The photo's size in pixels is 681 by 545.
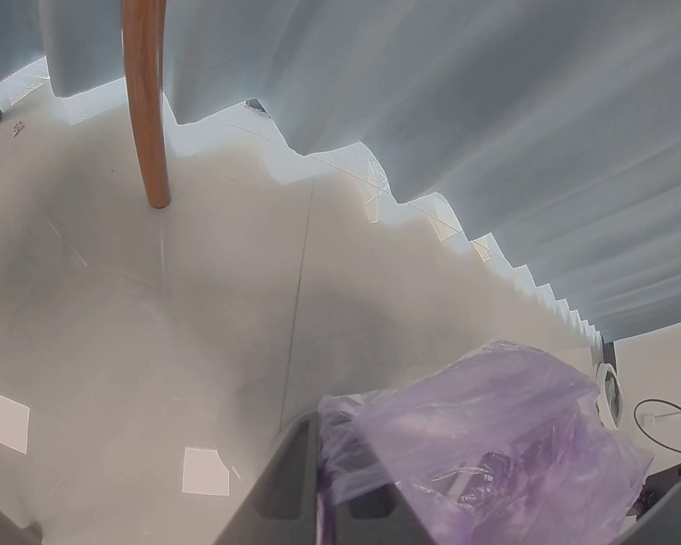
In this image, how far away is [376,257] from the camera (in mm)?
432

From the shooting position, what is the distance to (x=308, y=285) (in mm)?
348

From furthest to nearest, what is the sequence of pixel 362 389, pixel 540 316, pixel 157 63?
1. pixel 540 316
2. pixel 362 389
3. pixel 157 63

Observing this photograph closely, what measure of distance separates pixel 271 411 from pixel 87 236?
29.6 cm

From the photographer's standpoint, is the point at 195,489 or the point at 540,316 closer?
the point at 195,489

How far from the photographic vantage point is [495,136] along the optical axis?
293 millimetres

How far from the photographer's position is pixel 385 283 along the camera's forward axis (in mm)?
425

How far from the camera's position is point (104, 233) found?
229mm

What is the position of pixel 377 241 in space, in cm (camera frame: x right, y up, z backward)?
(6.4, 5.3, -44.7)

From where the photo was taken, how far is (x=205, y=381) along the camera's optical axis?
244 mm

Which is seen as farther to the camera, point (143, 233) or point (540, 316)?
point (540, 316)

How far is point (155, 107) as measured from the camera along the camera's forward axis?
15.3 centimetres

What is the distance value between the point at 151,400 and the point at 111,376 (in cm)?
4.8

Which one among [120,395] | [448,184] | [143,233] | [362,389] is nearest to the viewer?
[120,395]

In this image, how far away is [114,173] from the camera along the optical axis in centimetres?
25.3

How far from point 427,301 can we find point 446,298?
62mm

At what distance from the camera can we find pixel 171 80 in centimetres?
23.6

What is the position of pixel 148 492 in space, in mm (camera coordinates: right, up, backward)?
(-190, -223, -170)

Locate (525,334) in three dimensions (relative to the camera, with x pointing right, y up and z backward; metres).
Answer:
(0.519, -0.169, -0.639)

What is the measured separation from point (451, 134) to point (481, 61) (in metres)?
0.103

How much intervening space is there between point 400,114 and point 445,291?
1.090ft

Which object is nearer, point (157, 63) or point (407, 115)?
point (157, 63)

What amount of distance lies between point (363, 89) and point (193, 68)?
0.221m
